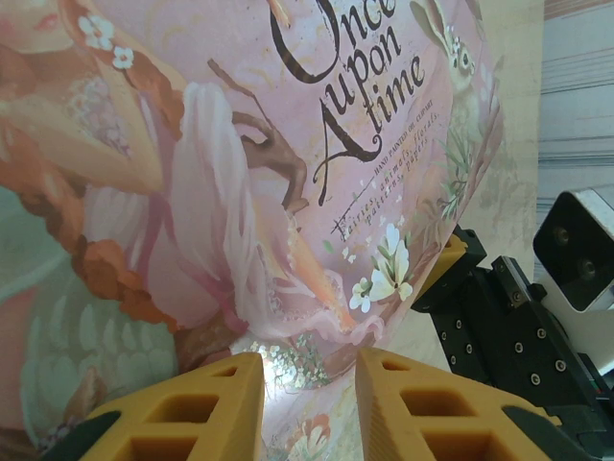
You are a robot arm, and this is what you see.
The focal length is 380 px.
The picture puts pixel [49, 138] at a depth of 6.2 cm.
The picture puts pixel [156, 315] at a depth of 7.8 cm.
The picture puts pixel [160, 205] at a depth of 7.6 cm.
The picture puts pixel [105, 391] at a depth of 7.2 cm.
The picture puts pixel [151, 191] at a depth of 7.5 cm.
